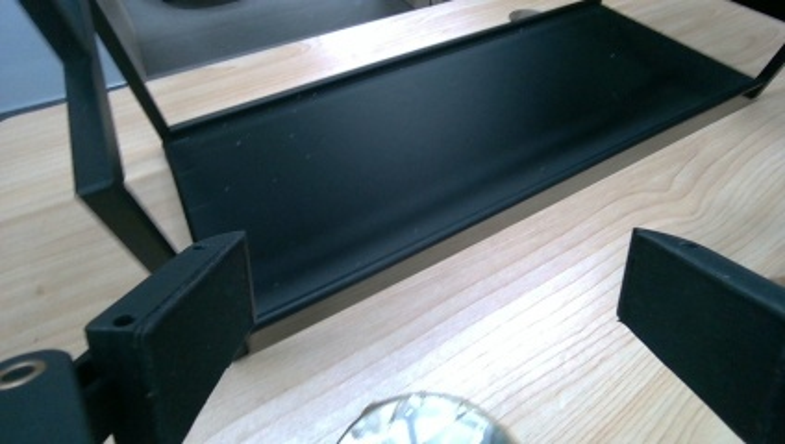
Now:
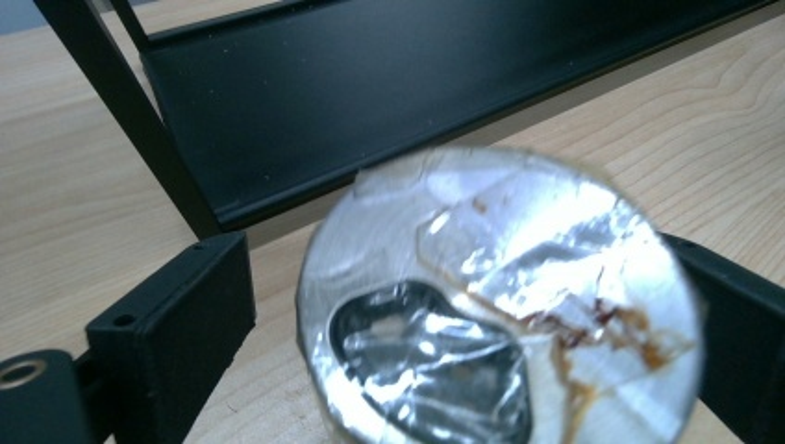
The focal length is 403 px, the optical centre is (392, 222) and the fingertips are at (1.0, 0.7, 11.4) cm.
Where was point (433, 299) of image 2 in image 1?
out of view
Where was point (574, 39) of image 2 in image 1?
[547, 142]
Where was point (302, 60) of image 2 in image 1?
[307, 156]
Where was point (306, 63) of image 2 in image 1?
[311, 160]
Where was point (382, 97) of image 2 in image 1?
[377, 201]
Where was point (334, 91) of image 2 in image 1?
[335, 193]
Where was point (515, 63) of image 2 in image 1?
[495, 167]
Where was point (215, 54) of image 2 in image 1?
[229, 147]
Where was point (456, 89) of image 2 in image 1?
[442, 195]
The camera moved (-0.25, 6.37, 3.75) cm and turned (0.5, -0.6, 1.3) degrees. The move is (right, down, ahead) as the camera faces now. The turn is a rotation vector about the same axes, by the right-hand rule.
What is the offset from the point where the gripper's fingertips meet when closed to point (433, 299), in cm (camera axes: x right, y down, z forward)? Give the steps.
In image 1: out of view, so can't triangulate
Depth by eye ≈ 7.3 cm
Right of the camera = (x - centre x) * depth / focal length = (433 - 392) * 7.3 / 403 = 0.7 cm
Down from the camera = (y - centre y) * depth / focal length = (299 - 222) * 7.3 / 403 = 1.4 cm
Offset = (right, down, depth) - fingertips = (0.7, 1.4, 7.3) - (1.0, 0.7, 11.4) = (-0.3, 0.7, -4.1) cm
Between the fingers? maybe
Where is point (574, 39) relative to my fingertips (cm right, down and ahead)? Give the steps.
In image 1: (547, 142)
Lens distortion: small
Without the rotation = (547, 142) rotated by (-0.5, 0.6, -1.3) degrees = (550, 142)
Disparity in y = 142 - 39 = 103 px
Pixels from centre = 142 - 222 = -80 px
Depth = (focal length * move down - pixels from centre * move ahead) / disparity = (403 * 6.37 - (-80) * 3.75) / 103 = (2567.11 - (-300)) / 103 = 2867.11 / 103 = 27.8 cm
Right of the camera ≈ 12.7 cm
Down from the camera ≈ -12.8 cm
Offset = (right, down, depth) - fingertips = (12.7, -12.8, 27.8) - (1.0, 0.7, 11.4) = (11.7, -13.5, 16.4) cm
Between the fingers? no
